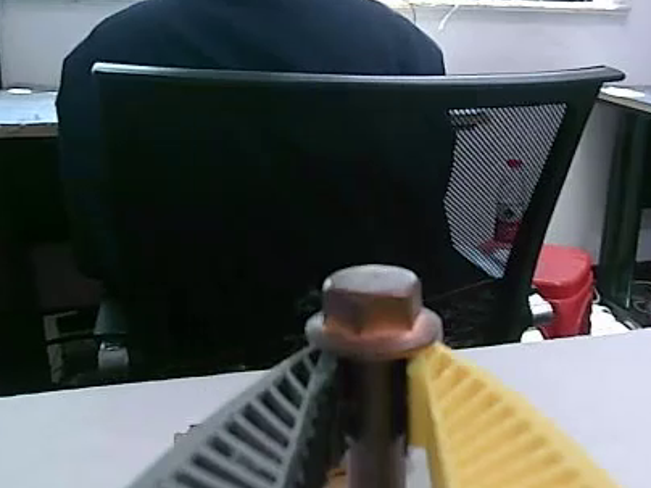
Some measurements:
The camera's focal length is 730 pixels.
Operator: Quick one: depth of the point at (580, 198)? A rough figure will do.
Robot: Roughly 2.52 meters.
Operator: Distance of the bolt at (373, 306) from the lens? A rough figure will do.
Robot: Roughly 0.12 meters from the viewpoint.
Operator: Is the point at (635, 108) less than 0.9 meters out from the lens? Yes or no?
Robot: No
Operator: Does the point at (81, 398) appear closer to the camera than the point at (511, 99) in this picture? Yes or no?
Robot: Yes
Operator: I'd like the distance from the camera to the point at (24, 10). A rough figure will do.
Robot: Maybe 2.26 meters.
Operator: What's the distance to the point at (195, 234) from the camera position? A rough figure will do.
Robot: Somewhere near 0.72 meters.
